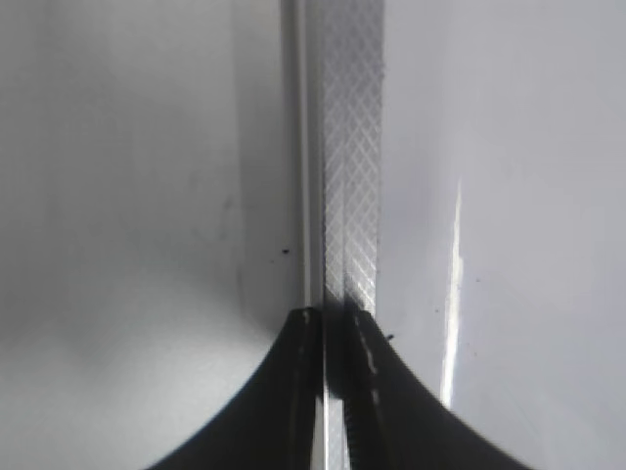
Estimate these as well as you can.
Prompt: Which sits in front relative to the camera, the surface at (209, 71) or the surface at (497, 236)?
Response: The surface at (209, 71)

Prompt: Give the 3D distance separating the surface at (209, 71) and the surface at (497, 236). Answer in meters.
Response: 0.083 m

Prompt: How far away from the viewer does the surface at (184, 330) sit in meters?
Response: 0.110 m

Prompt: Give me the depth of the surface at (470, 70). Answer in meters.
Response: 0.110 m

